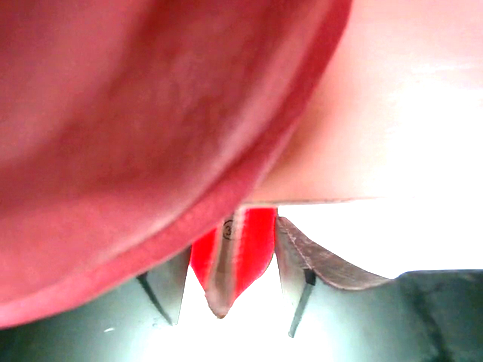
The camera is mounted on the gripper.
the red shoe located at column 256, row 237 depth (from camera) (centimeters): 15.2
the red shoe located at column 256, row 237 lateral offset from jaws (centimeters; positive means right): 1.3
